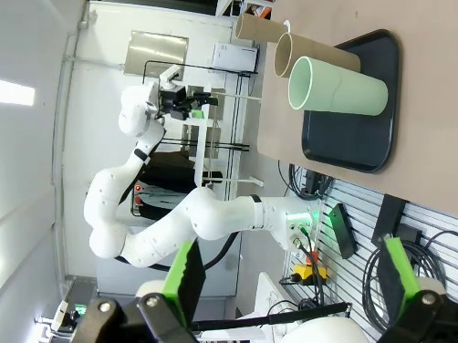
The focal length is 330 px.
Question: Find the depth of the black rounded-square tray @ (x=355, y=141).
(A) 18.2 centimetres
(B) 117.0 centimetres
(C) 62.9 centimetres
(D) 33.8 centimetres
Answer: C

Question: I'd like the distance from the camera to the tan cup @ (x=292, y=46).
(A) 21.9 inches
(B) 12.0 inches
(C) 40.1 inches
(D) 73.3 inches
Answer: A

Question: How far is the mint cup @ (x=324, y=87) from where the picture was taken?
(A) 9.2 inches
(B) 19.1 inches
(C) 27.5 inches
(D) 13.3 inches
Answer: B

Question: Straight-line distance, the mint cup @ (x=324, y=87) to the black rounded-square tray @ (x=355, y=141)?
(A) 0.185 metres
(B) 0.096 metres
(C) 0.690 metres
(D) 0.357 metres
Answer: A

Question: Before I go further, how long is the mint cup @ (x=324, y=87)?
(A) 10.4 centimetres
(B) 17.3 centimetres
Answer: B

